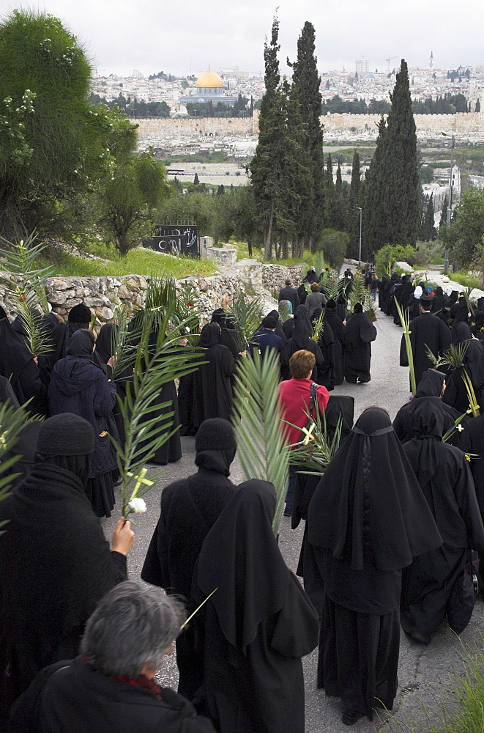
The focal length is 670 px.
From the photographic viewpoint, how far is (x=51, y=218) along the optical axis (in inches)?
583

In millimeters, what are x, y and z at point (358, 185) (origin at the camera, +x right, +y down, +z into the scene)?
(11827, -18336, 68500)

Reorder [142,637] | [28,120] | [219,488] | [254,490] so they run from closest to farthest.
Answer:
[142,637]
[254,490]
[219,488]
[28,120]

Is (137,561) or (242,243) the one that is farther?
(242,243)

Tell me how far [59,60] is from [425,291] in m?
8.98

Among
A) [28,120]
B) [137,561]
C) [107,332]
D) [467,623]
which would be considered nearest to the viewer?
[467,623]

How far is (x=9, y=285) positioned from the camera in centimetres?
1041

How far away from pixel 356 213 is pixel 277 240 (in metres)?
31.4

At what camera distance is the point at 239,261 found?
1100 inches

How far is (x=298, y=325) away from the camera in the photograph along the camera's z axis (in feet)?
32.5

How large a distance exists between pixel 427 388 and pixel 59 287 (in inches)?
314

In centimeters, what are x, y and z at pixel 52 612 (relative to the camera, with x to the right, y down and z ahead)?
(-70, 91, 250)

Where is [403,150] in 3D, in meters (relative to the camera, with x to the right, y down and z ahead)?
(12.23, -16.37, 51.19)

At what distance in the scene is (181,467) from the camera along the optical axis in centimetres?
770

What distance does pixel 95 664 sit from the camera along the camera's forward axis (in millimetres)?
1776

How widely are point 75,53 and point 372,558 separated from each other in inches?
489

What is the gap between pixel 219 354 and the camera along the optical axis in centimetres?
815

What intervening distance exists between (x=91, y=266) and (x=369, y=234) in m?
47.5

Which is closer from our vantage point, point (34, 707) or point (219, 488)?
point (34, 707)

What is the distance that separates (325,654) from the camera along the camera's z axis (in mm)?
3711

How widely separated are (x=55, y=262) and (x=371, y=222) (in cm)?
4724

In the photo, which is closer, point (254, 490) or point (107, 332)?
point (254, 490)

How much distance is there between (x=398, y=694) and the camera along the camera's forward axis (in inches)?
150
